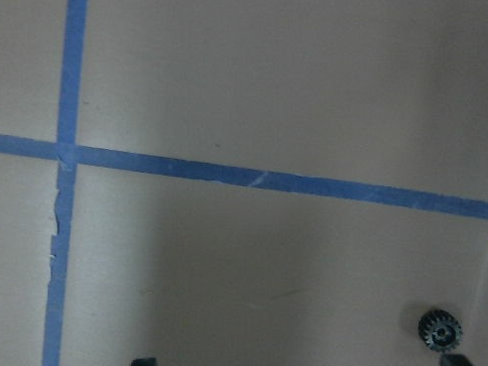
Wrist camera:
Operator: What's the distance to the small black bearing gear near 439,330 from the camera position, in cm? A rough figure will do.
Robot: Its depth is about 26 cm.
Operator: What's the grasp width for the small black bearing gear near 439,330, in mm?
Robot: It's about 25 mm across.
